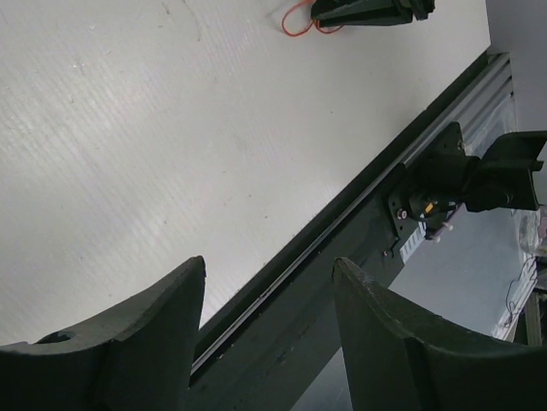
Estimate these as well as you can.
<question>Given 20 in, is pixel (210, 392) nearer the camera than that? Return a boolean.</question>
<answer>True</answer>
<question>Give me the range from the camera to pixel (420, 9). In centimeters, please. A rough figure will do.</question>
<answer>34</answer>
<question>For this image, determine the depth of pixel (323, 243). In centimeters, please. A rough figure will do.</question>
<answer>43</answer>
